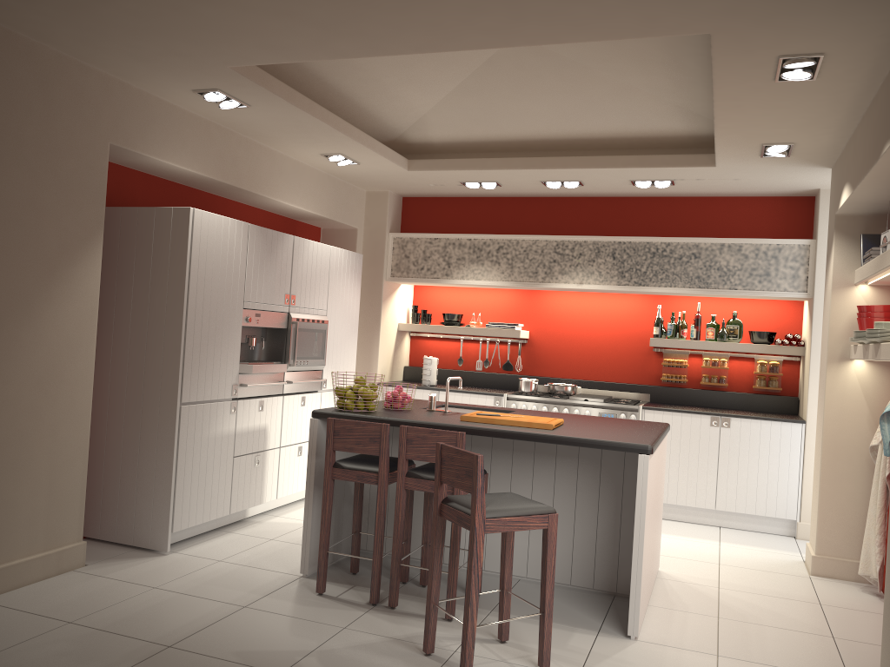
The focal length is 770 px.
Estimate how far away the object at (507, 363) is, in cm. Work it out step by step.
Endpoints: (508, 342), (511, 371)
Physical span ≈ 31.6 cm
Span in pixels = √((511 - 508)² + (371 - 342)²) = 29 px
Depth = focal length × physical span / span in pixels = 770 × 31.6 / 29 = 839.0 cm
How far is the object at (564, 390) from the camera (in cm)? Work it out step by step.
Endpoints: (545, 385), (579, 388)
Physical span ≈ 34.5 cm
Span in pixels = √((579 - 545)² + (388 - 385)²) = 34 px
Depth = focal length × physical span / span in pixels = 770 × 34.5 / 34 = 781.3 cm
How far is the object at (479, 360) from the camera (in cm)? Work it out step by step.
Endpoints: (480, 338), (480, 371)
Physical span ≈ 36.0 cm
Span in pixels = 371 - 338 = 33 px
Depth = focal length × physical span / span in pixels = 770 × 36.0 / 33 = 840.0 cm
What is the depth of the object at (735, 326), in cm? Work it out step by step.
Endpoints: (735, 310), (735, 342)
Physical span ≈ 30.5 cm
Span in pixels = 342 - 310 = 32 px
Depth = focal length × physical span / span in pixels = 770 × 30.5 / 32 = 733.9 cm
